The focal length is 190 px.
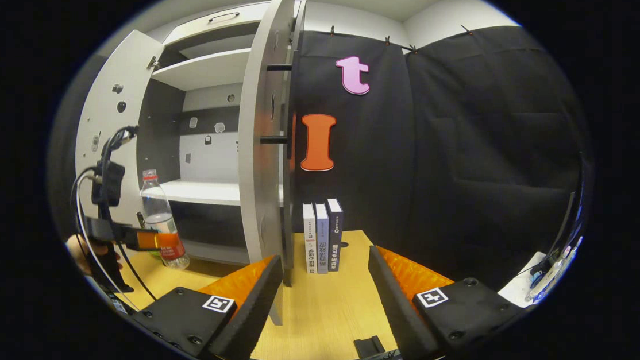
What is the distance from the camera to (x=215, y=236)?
22.75 inches

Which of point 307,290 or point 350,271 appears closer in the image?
point 307,290

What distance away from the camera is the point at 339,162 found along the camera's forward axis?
0.913 metres

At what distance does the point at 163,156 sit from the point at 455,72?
1409 mm

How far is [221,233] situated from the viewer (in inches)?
23.80

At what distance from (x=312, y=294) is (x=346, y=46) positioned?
4.467 ft

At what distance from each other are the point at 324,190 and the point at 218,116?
25.45 inches

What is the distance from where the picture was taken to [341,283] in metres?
0.539

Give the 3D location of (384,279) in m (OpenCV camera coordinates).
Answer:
(0.040, 0.071, 0.094)

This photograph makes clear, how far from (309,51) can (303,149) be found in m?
0.656

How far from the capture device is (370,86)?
86.4cm

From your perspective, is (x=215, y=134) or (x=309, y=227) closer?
(x=309, y=227)

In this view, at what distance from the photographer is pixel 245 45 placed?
48.8 centimetres

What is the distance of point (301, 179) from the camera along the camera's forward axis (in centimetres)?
90.8

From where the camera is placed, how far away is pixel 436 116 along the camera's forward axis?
0.766m

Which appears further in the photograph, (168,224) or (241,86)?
(241,86)

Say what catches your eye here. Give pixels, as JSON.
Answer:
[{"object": "bottle", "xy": [161, 224]}]

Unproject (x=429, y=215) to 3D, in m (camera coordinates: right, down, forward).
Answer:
(0.590, 0.217, 0.851)
